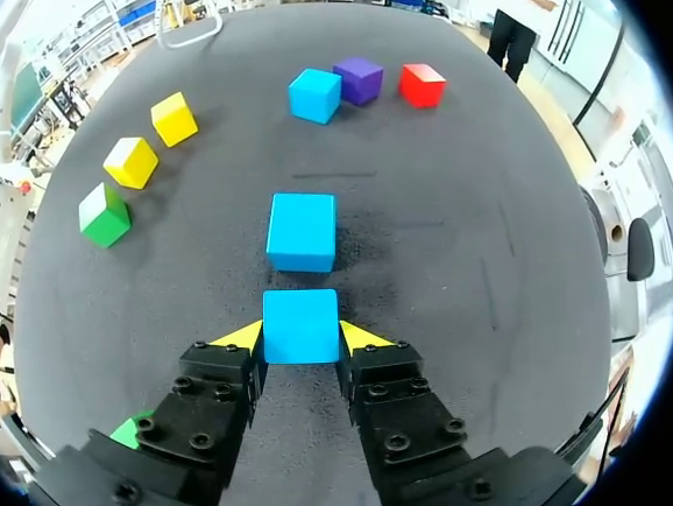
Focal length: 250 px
> What's the camera's distance to the held blue cube seen at (302, 324)?
A) 14.2 cm B) 9.5 cm
B) 9.5 cm
> Say the depth of the spot at pixel (163, 246).
A) 8.4 cm B) 12.8 cm C) 29.9 cm D) 19.6 cm
B) 12.8 cm
> distance from the held blue cube seen at (302, 324) to the neighbour blue cube seen at (302, 230)?
A) 2.7 cm B) 4.0 cm
B) 4.0 cm
> Is the neighbour blue cube seen at (302, 230) farther from the camera than the spot at pixel (186, 199)?
A) Yes B) No
B) No
> Is the spot at pixel (362, 64) farther from the camera than the spot at pixel (500, 292), or is it the other way around?
A) the spot at pixel (362, 64) B) the spot at pixel (500, 292)
A) the spot at pixel (362, 64)
